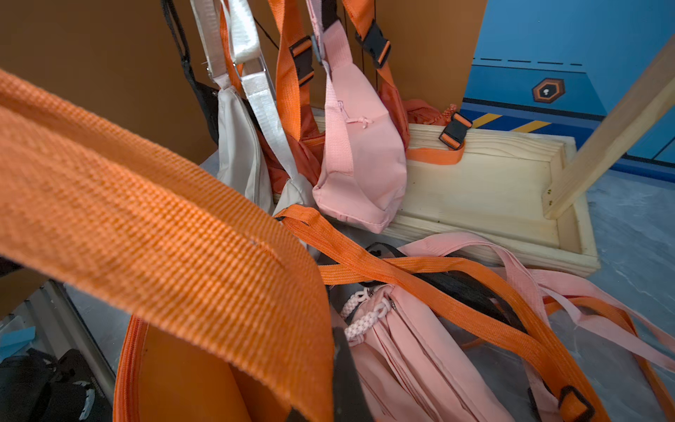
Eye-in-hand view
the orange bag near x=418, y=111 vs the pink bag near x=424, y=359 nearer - The pink bag.
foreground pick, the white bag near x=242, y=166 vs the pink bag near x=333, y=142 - The pink bag.
